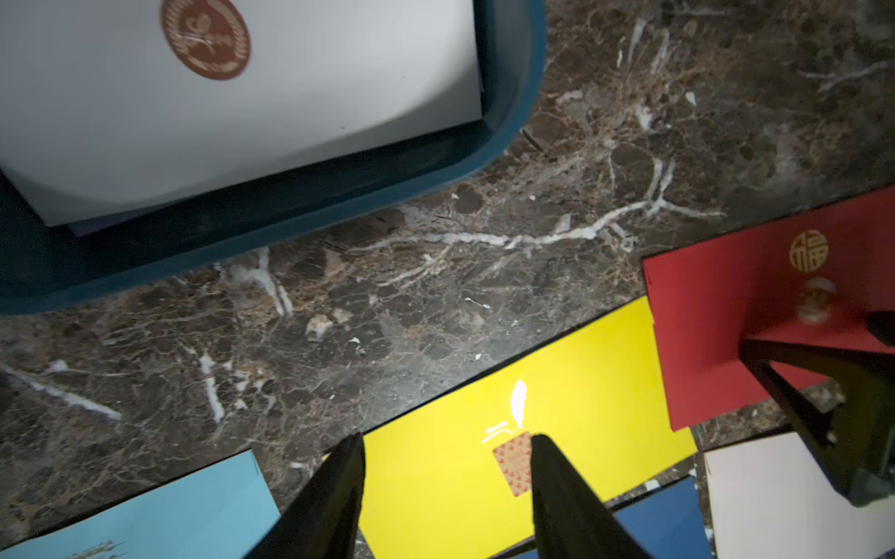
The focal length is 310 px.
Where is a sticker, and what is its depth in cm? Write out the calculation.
Pixel: (206, 33)
Edge pixels: (167, 40), (249, 40)
Size in pixels = 249 - 167 = 82 px
Actual size ≈ 3.1 cm
Distance = focal length × actual size / size in pixels = 310 × 3.1 / 82 = 11.7 cm
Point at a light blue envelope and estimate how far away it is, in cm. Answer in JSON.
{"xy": [206, 517], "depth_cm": 19.1}
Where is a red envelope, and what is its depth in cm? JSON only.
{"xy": [728, 288], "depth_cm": 20.0}
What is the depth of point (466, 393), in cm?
19.5
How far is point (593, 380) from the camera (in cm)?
20.0
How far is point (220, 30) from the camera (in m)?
0.13
